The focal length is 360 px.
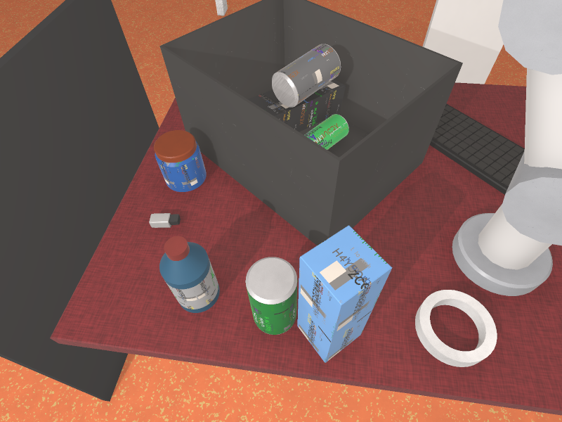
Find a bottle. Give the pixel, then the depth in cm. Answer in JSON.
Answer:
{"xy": [189, 274], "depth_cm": 47.1}

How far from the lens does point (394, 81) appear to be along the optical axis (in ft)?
2.178

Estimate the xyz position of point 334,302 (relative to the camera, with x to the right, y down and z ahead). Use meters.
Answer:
(0.053, 0.090, 0.349)

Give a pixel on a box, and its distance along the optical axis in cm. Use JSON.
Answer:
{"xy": [338, 290], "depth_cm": 34.6}

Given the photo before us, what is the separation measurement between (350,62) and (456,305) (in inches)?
19.28

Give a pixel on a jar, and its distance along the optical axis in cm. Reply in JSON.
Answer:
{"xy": [180, 160], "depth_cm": 63.4}

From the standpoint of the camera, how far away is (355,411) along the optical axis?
1.003 metres

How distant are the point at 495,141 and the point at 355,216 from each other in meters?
0.376

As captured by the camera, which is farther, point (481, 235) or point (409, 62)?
point (409, 62)

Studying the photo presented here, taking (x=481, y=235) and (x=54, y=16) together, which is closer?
(x=481, y=235)

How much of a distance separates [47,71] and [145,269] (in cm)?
44.2

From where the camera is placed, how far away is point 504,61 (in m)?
2.046

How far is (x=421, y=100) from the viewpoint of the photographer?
1.709 feet

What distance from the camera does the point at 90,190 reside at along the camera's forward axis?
0.855 meters

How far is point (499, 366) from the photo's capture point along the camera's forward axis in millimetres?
495

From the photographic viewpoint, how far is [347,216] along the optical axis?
0.580 metres

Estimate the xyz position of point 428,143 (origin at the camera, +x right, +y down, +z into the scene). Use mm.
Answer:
(284, -130, 683)

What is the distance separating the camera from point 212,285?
527 mm

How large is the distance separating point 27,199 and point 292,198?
506 mm

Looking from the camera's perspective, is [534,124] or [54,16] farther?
[54,16]
